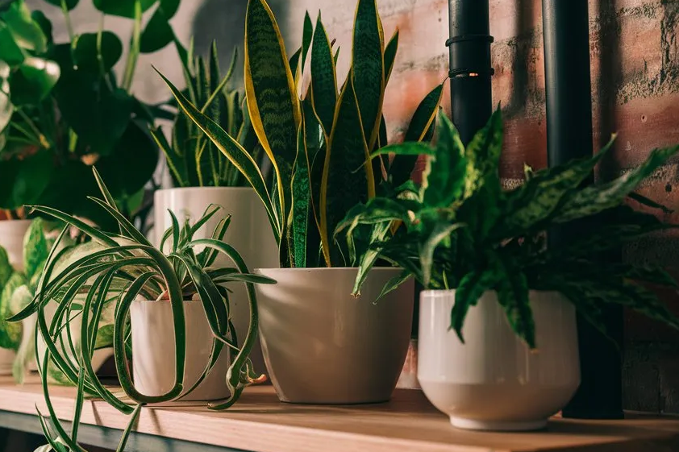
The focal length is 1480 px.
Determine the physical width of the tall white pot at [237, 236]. About 0.13 m.
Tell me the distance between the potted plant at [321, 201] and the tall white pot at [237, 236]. About 0.17 m.
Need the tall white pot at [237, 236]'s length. About 0.22 m.
